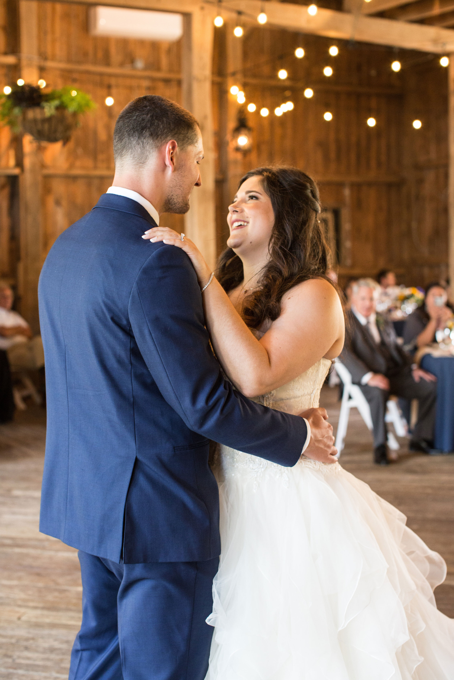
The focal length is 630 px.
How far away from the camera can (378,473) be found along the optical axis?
454cm

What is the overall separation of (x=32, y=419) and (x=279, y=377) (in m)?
5.57

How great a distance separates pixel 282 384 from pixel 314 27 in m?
5.93

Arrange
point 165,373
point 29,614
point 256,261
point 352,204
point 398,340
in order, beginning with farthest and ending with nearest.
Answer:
point 352,204 → point 398,340 → point 29,614 → point 256,261 → point 165,373

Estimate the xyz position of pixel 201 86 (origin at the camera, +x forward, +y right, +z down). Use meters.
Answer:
(5.71, -0.24, -2.32)

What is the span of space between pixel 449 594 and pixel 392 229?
30.5 feet

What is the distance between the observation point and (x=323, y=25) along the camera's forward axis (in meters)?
6.52

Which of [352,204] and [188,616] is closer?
[188,616]

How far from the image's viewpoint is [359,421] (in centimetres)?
623

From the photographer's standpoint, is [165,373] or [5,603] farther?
[5,603]

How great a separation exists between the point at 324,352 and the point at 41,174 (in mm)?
7925

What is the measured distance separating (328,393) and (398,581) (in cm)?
614

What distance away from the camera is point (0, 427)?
628cm

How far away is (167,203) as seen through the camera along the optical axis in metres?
1.47

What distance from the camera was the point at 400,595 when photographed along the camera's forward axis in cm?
175

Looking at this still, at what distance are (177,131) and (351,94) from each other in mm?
10403

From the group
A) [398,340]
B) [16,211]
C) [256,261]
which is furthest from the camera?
[16,211]

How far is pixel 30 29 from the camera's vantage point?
28.0 feet

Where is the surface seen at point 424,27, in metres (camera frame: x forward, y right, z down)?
(7.11, 2.24, -3.55)

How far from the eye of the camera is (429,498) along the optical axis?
13.3ft

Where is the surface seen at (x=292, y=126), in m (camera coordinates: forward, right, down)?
(10.46, 1.10, -3.57)

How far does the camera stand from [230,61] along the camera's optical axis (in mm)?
9695

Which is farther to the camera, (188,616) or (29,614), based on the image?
(29,614)
